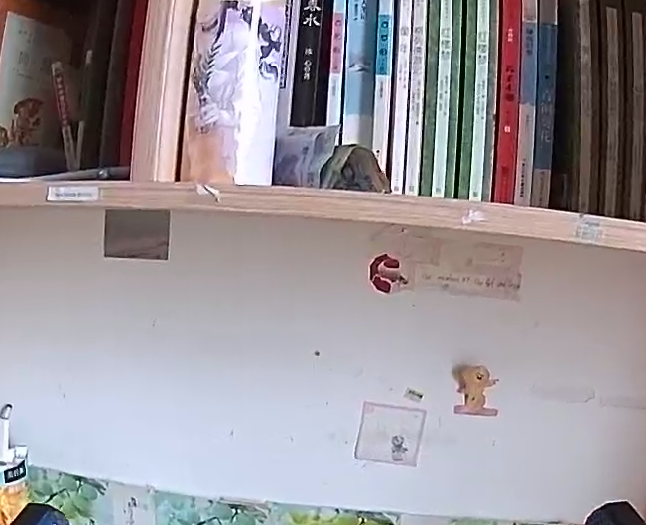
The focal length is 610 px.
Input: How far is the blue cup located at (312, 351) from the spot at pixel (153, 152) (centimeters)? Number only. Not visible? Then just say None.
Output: None
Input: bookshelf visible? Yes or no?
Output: yes
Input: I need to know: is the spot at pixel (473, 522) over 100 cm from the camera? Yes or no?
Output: no
